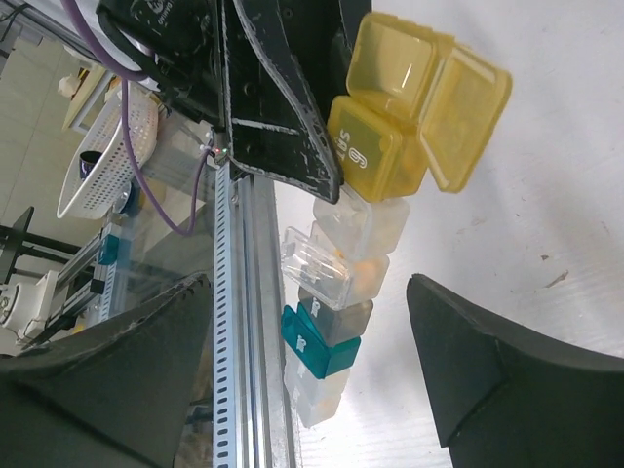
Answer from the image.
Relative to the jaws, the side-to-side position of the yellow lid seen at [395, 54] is 28 mm right.
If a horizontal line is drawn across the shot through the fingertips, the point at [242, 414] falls below it.
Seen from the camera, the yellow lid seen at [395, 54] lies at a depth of 124 mm.
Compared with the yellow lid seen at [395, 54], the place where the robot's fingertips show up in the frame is lower.
